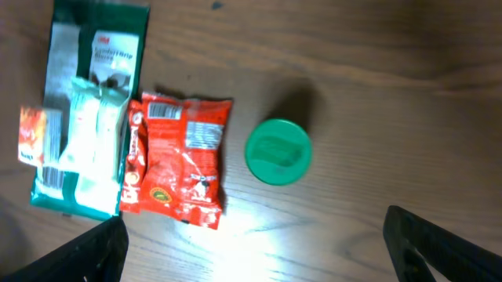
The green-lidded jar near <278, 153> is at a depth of 0.244 meters.
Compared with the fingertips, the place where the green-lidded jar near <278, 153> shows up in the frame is higher.
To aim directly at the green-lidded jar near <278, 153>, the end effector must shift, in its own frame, down.
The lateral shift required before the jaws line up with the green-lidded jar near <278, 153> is 0.027 meters to the right.
